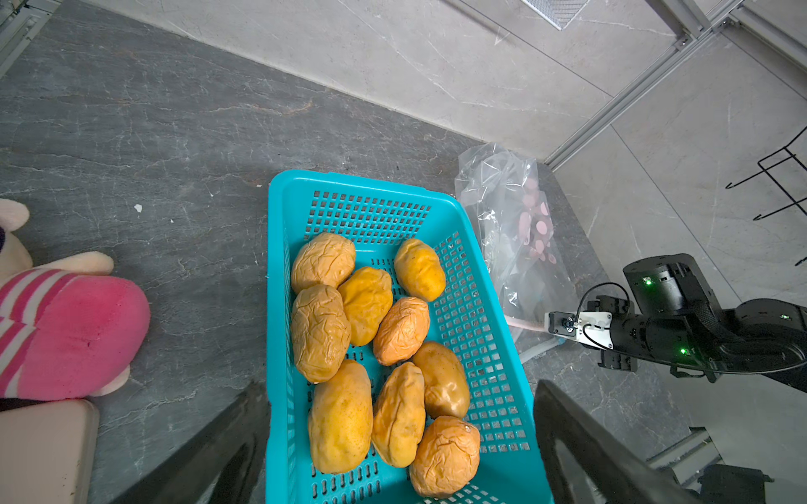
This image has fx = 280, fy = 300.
Moving the gripper left: does that take it away from the pink striped plush toy?
(A) No
(B) Yes
(A) No
Which side of the image would the pink striped plush toy move toward on its way to the basket @ column 376, row 212, the left or the right?
(A) left
(B) right
(B) right
Pick up or down. In the frame, which way is the pink striped plush toy from the basket @ column 376, row 212?
(A) up
(B) down
(B) down
To end up at the pink striped plush toy, does the basket @ column 376, row 212 have to move farther from the camera or closer to it?
(A) farther
(B) closer
(B) closer
